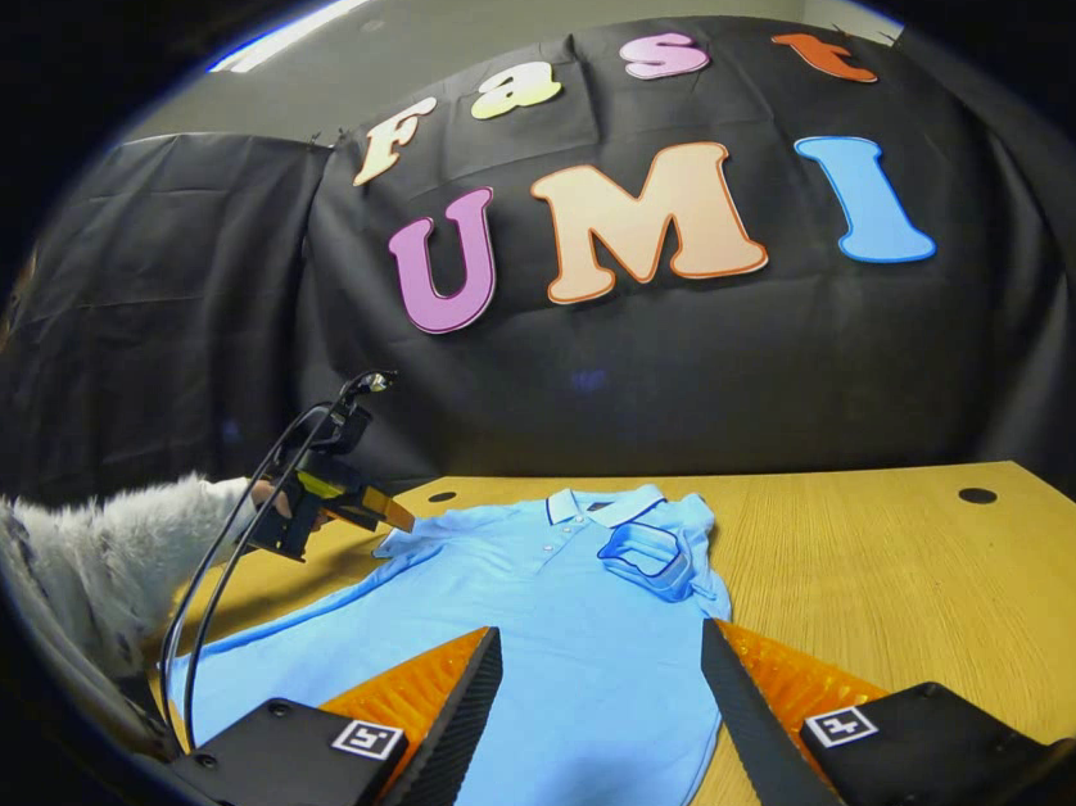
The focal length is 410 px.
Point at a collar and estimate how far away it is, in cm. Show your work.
Position in the image: (564, 505)
Endpoints: (546, 511), (655, 504)
Size in the image = sqrt((655 - 546)^2 + (511 - 504)^2) = 109 px
Real size ≈ 15.0 cm
Distance from the camera = focal length * real size / size in the image = 410 * 15.0 / 109 = 56.4 cm
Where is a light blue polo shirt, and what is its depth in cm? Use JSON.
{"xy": [575, 569], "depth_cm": 39.8}
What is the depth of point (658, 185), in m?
0.545
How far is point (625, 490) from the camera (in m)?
0.664
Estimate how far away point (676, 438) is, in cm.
68.2
